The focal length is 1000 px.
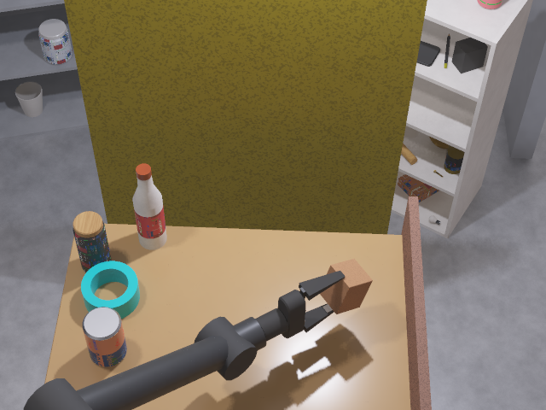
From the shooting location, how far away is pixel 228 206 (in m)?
2.544

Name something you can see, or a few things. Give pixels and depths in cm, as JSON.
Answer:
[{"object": "can", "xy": [104, 336], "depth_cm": 188.3}, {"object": "bottle", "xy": [148, 210], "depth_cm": 203.5}]

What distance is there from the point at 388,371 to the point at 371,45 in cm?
67.1

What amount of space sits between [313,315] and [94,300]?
44.0 cm

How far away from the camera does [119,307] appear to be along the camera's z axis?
6.563 feet

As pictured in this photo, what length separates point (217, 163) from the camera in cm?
241.4

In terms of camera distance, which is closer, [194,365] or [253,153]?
[194,365]

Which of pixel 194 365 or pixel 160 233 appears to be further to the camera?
pixel 160 233

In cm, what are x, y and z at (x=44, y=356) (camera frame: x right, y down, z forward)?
(-62.4, 41.4, 274.9)

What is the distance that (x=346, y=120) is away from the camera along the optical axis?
7.476ft

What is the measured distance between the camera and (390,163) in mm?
2389

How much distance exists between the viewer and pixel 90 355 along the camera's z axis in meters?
1.957

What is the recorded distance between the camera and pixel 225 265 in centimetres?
212.0

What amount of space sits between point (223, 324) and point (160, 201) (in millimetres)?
340

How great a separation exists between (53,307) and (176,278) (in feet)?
2.853

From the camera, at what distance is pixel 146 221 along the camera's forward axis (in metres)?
2.063

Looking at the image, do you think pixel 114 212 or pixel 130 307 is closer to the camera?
pixel 130 307

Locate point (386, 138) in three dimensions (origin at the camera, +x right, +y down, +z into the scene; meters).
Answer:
(0.263, -0.153, 2.321)
